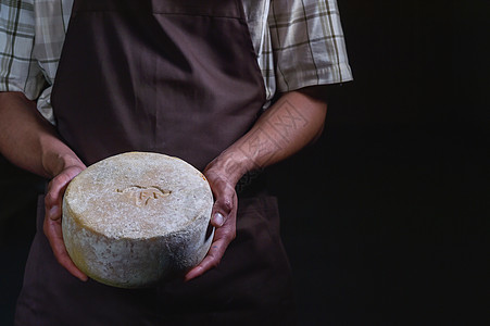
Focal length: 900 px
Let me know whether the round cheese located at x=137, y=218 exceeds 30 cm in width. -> No
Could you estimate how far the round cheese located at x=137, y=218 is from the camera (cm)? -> 119.4
